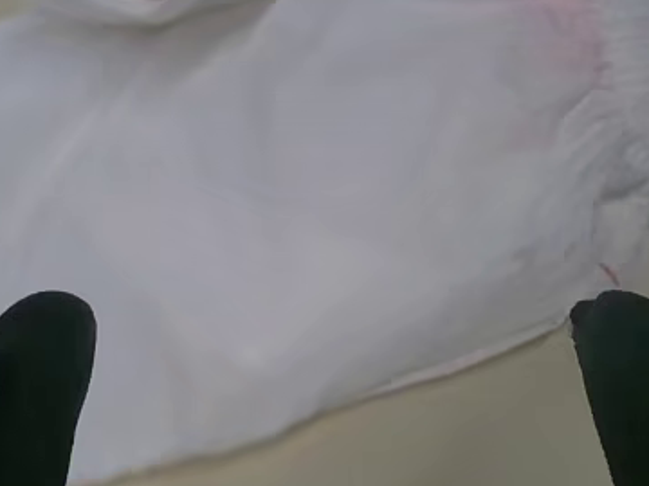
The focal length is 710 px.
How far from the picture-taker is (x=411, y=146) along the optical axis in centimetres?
26.2

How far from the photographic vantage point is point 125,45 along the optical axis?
30.5cm

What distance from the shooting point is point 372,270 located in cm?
24.0

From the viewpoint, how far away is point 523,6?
0.293 m

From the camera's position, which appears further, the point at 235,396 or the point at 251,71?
the point at 251,71

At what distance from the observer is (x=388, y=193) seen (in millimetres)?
254

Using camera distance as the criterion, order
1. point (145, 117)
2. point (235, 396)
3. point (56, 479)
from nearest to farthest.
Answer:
point (56, 479) < point (235, 396) < point (145, 117)

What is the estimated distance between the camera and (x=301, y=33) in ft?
0.973

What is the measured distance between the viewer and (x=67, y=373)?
0.086 meters

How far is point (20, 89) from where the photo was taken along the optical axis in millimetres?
301

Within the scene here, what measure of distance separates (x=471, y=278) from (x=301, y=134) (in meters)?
0.086

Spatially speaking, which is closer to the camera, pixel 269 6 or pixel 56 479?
pixel 56 479

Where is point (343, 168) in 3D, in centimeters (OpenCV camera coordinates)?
(0.7, -2.7, 26.2)

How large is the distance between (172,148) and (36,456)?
0.701ft

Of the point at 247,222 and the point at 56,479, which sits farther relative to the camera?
the point at 247,222

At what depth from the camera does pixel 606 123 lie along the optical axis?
26.1cm

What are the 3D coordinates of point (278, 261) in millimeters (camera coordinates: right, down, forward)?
(-16, 7, 246)

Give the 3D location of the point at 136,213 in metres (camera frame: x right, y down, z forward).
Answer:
(-0.071, -0.011, 0.264)

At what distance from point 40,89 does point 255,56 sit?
0.094m

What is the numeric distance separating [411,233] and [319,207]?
34 millimetres

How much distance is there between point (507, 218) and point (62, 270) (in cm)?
15.8

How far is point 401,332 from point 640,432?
0.484 ft

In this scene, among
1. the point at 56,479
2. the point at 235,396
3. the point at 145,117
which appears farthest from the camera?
the point at 145,117
